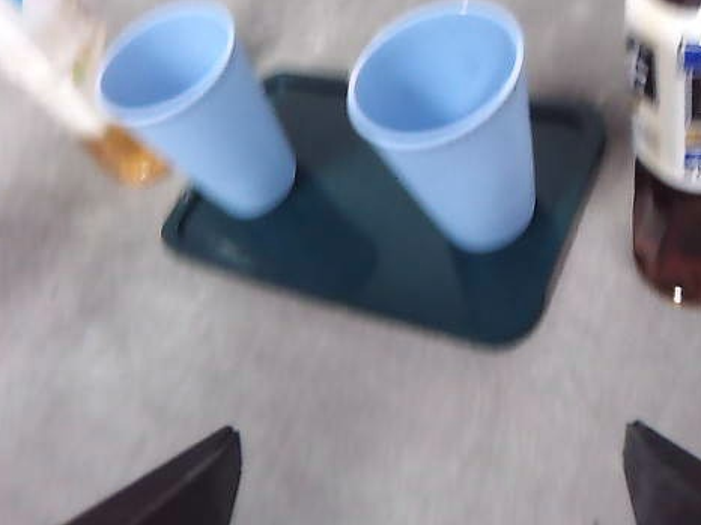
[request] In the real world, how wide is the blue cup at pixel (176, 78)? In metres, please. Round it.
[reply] About 0.07 m.
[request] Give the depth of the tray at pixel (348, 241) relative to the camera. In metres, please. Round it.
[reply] About 0.41 m.
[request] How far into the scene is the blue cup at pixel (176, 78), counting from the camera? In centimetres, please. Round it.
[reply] About 42 cm.
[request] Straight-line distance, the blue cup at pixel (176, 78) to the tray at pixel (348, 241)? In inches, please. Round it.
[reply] About 6 in.
